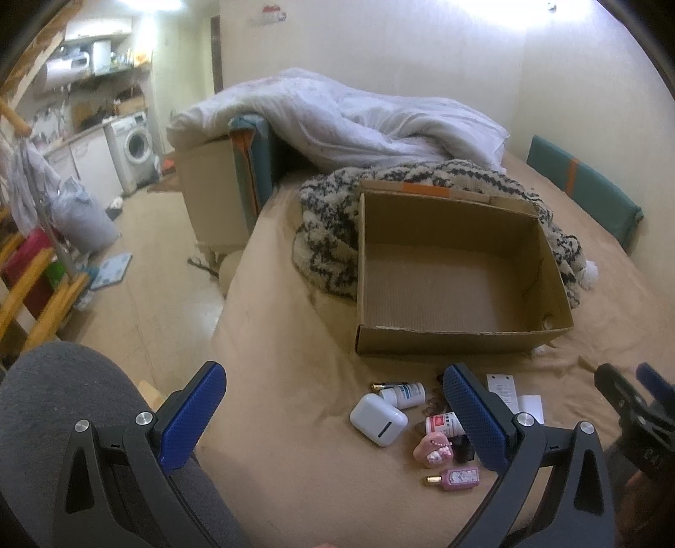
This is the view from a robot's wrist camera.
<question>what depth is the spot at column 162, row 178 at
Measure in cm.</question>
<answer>Relative to the camera, the spot at column 162, row 178 sits at a depth of 208 centimetres.</answer>
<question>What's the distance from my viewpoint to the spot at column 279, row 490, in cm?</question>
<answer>In camera coordinates, the spot at column 279, row 490 has a depth of 19 centimetres.</answer>
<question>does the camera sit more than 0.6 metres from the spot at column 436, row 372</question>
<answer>no</answer>
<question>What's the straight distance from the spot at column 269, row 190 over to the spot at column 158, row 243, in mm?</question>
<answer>The 3D distance between the spot at column 269, row 190 and the spot at column 158, row 243 comes to 1095 millimetres.</answer>
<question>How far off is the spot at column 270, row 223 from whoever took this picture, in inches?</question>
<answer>The camera is separated from the spot at column 270, row 223 by 21 inches.</answer>
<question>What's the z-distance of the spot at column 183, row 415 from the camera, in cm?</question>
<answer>Looking through the camera, the spot at column 183, row 415 is about 7 centimetres away.</answer>
